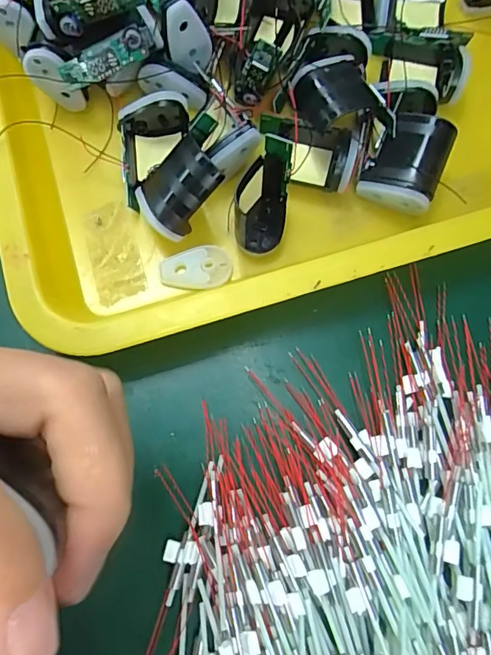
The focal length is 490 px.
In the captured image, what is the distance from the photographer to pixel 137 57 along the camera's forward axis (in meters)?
0.241

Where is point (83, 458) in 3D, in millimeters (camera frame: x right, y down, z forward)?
(-35, 28, 106)

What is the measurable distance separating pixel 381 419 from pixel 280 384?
0.159ft

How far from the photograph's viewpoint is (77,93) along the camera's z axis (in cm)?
25.1

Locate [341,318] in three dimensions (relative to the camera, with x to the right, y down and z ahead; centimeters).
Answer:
(4.7, -0.5, 23.9)

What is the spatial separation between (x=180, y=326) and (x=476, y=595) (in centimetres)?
15.8

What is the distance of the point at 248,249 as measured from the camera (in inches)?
9.40

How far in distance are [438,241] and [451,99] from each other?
0.308 feet

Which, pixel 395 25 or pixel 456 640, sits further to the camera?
pixel 395 25

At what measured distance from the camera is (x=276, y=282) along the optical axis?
210 mm

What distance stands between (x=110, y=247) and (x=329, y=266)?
0.363 feet

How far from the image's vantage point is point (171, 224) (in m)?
0.229

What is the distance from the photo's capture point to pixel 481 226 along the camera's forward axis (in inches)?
8.55

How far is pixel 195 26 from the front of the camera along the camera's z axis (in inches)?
9.45

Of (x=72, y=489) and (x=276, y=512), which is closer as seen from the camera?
(x=72, y=489)

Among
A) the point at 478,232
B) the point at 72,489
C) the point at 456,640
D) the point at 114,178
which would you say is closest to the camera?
the point at 72,489

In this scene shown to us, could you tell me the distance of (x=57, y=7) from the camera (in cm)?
22.7

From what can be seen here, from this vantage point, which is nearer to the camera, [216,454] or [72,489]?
[72,489]

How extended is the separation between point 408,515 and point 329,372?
0.070 m

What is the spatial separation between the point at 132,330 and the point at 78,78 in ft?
0.444

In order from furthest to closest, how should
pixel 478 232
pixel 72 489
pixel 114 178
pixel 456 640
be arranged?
1. pixel 114 178
2. pixel 478 232
3. pixel 456 640
4. pixel 72 489

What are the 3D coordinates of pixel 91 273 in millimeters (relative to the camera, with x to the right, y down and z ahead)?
(-77, -27, 242)

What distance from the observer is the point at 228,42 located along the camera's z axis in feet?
0.850
